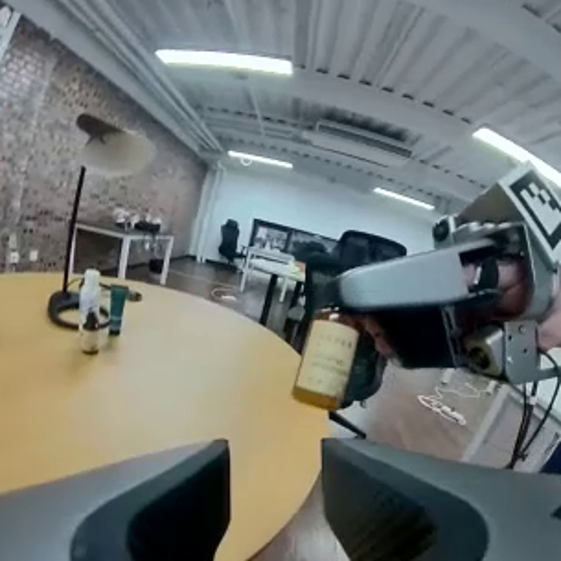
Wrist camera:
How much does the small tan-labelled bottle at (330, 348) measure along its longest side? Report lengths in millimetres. Maybe 52 mm.
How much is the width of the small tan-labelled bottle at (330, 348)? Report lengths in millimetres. Somewhere near 28 mm.
